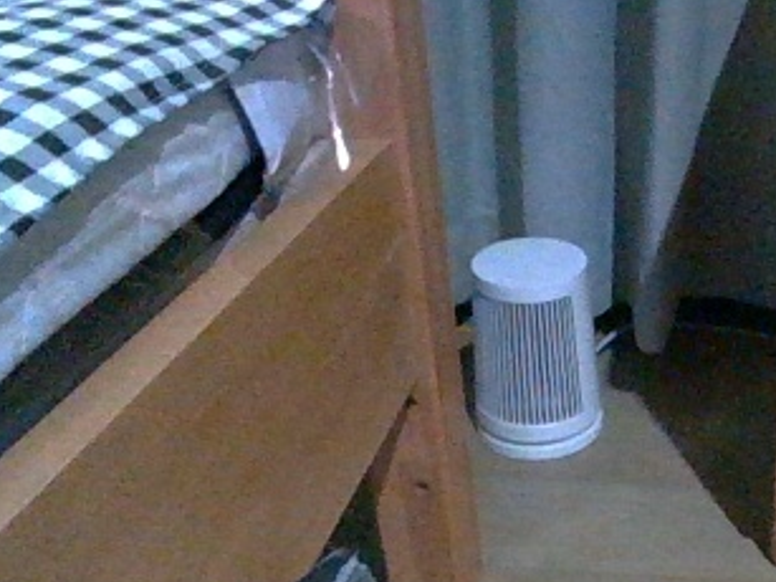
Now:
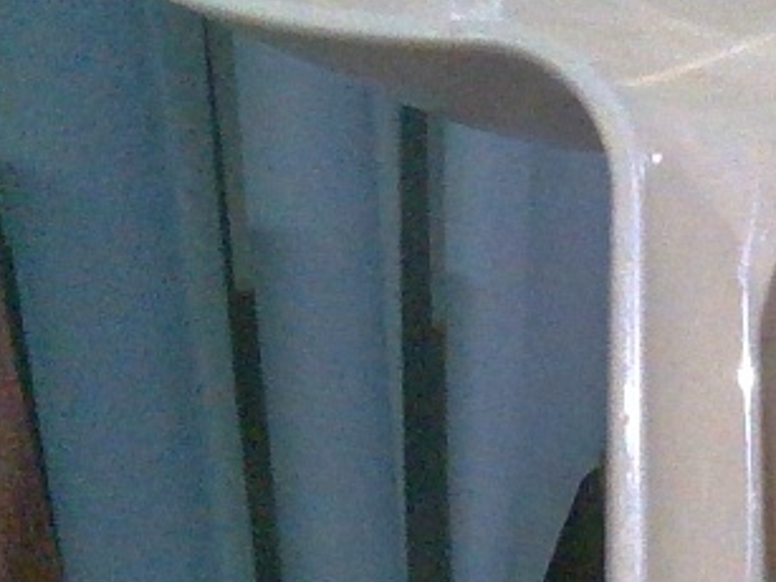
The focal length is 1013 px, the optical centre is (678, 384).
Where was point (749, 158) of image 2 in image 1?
out of view
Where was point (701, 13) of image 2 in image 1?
out of view
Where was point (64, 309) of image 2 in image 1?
out of view
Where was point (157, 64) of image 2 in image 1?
out of view
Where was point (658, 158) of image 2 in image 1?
out of view
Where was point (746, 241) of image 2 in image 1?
out of view
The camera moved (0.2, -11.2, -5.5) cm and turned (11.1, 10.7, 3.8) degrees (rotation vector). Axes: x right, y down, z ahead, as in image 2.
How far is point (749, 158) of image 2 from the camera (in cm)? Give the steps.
Same point in image 1: out of view, so can't triangulate
Depth by eye: about 10.1 cm
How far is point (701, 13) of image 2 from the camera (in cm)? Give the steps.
Same point in image 1: out of view, so can't triangulate
Depth by eye: about 17.2 cm
